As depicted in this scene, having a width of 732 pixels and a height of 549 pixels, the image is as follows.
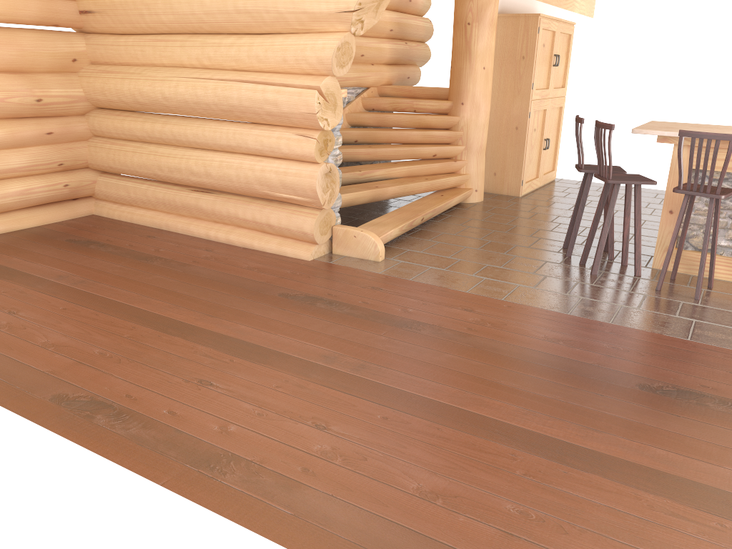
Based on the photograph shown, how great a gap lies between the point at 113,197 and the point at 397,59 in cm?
427

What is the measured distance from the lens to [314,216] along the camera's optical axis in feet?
18.9

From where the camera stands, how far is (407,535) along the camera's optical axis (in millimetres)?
2482

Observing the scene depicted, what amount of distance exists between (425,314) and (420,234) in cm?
228

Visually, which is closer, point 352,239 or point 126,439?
point 126,439

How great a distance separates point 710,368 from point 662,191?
21.3 ft

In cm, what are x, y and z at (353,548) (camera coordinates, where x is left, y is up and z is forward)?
(5, -104, 240)

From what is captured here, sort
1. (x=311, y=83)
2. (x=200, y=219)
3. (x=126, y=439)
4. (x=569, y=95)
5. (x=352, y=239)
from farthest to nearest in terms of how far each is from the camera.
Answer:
(x=569, y=95) → (x=200, y=219) → (x=352, y=239) → (x=311, y=83) → (x=126, y=439)

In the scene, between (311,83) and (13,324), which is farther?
(311,83)

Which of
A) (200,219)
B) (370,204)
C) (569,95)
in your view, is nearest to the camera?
(200,219)

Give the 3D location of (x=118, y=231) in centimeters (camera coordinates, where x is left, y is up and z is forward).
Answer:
(258, 44, 659)

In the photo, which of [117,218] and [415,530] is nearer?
[415,530]

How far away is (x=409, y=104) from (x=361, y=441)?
6.08m

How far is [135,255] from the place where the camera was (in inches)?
230

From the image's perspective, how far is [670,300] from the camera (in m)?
5.10

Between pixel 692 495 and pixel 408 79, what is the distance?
7512mm

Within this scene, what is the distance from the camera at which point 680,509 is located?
8.77 feet

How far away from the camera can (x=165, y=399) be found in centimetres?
340

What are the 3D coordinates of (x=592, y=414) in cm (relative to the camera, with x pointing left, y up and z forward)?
(-121, -75, 338)

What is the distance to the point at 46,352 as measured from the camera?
391cm

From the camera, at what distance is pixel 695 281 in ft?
18.3

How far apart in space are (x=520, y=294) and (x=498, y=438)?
86.0 inches

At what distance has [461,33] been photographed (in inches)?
312
